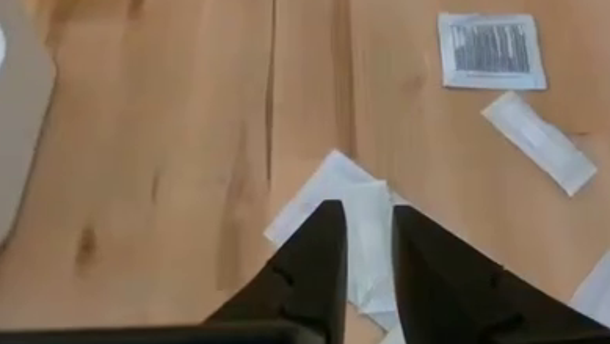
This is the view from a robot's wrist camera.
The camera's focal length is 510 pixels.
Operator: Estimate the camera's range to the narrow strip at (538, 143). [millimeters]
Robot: 254
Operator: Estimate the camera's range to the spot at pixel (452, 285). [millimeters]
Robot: 71
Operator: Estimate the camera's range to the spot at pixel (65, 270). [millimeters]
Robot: 236
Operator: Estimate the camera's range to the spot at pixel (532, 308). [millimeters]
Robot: 64
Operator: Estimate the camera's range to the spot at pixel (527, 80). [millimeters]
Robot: 269
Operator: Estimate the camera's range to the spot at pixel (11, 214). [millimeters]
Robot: 242
